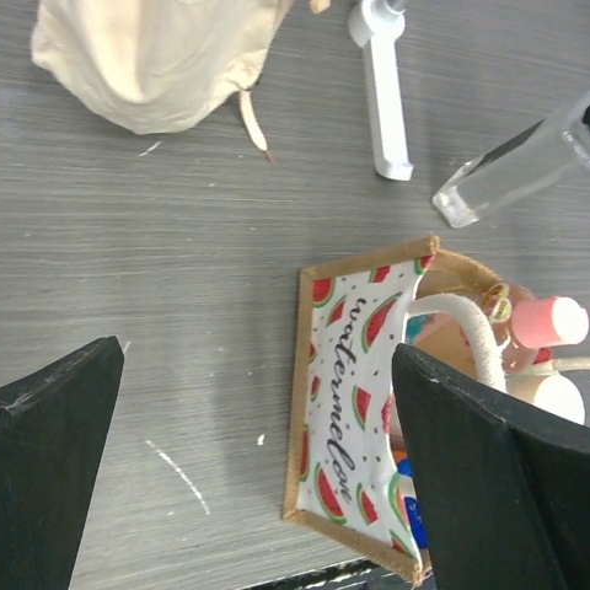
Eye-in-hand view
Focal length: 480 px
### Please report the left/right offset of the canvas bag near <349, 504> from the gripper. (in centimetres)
right: 6.3

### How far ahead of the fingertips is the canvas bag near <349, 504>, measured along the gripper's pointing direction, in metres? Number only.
0.019

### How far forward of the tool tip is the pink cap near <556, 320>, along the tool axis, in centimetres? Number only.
8.8

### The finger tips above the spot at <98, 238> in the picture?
no

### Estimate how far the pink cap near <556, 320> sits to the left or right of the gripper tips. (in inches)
right: 6.9

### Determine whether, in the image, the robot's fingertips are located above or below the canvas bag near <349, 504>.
above

